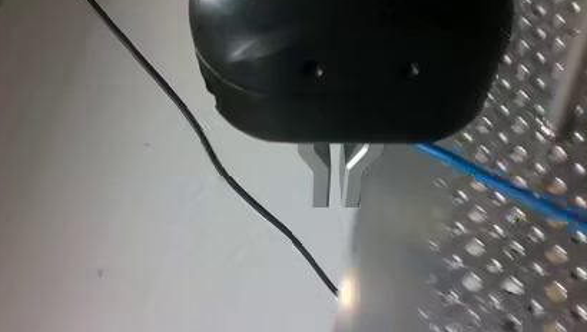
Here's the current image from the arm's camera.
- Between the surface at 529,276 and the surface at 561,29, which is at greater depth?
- That's the surface at 561,29.
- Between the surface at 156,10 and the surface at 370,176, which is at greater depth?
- That's the surface at 156,10.
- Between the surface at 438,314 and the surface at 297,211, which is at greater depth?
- That's the surface at 297,211.
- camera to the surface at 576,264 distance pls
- It's 22.1 centimeters away.
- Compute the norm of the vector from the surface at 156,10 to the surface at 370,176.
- Approximately 30.7 centimeters.
